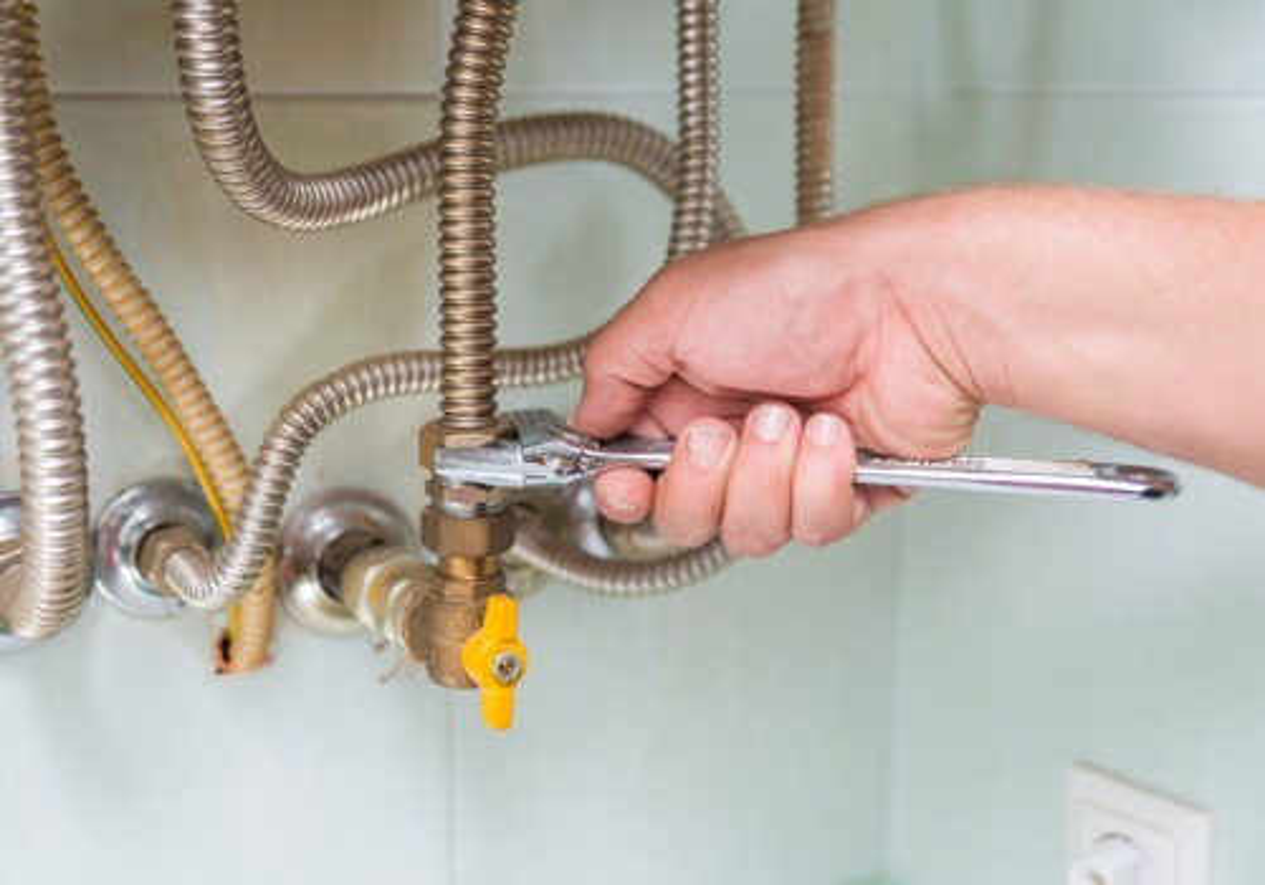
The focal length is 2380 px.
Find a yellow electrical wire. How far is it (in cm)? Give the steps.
Position in the image: (150, 395)
Edge pixels: (54, 238), (236, 633)
Span in pixels = sqrt((236 - 54)^2 + (633 - 238)^2) = 435 px
True span ≈ 14.0 cm
Distance from the camera = focal length * true span / span in pixels = 2380 * 14.0 / 435 = 76.6 cm
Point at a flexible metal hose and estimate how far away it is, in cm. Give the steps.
Position in the image: (148, 342)
Edge pixels: (31, 8), (264, 661)
Span in pixels = sqrt((264 - 31)^2 + (661 - 8)^2) = 693 px
True span ≈ 22.0 cm
Distance from the camera = focal length * true span / span in pixels = 2380 * 22.0 / 693 = 75.6 cm
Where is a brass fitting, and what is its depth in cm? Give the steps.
Position in the image: (459, 557)
Edge pixels: (441, 683), (474, 431)
Span in pixels = sqrt((474 - 441)^2 + (683 - 431)^2) = 254 px
True span ≈ 8.0 cm
Distance from the camera = focal length * true span / span in pixels = 2380 * 8.0 / 254 = 75.0 cm
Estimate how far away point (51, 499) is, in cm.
70.6
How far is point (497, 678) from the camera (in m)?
0.723
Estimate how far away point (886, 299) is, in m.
0.755
